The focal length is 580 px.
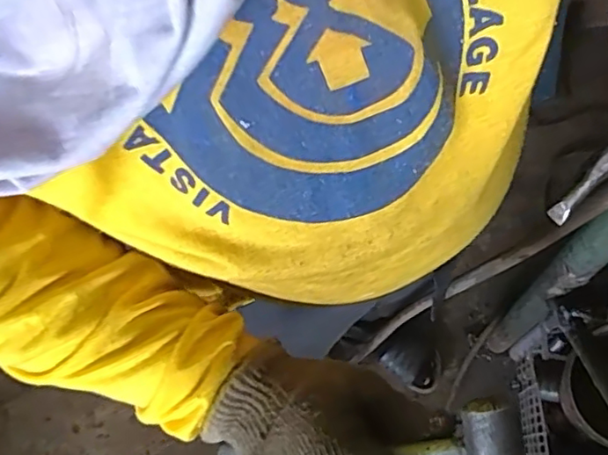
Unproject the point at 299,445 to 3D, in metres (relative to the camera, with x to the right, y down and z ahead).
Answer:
(-0.001, 0.120, 0.314)

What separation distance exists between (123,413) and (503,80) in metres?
1.190

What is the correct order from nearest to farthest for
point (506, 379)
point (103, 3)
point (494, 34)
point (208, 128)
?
point (103, 3) → point (494, 34) → point (208, 128) → point (506, 379)

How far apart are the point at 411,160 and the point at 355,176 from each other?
0.084ft

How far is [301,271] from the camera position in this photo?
29.5 cm

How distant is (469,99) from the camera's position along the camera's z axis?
256mm

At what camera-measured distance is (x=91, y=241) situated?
0.365m

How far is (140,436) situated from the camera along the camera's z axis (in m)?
1.217

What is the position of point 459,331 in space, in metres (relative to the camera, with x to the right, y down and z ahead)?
(0.335, 0.223, 1.192)

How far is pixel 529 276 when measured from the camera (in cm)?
110.4

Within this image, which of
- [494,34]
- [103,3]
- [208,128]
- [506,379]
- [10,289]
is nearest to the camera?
[103,3]

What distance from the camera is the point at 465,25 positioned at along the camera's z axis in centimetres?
22.9

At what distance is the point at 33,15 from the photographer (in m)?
0.187

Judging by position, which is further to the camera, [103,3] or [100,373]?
[100,373]

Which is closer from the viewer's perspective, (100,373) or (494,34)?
(494,34)

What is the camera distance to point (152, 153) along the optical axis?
0.277 metres

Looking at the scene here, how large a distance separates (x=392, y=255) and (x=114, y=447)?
3.597ft

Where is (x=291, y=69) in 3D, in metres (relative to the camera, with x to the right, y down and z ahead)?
(-0.003, -0.060, 0.237)

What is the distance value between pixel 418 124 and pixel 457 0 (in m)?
0.049

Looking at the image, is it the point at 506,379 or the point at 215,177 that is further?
the point at 506,379

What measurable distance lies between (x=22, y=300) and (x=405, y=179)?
0.688 ft

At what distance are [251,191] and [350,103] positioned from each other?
61 mm

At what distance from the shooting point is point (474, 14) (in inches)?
8.88
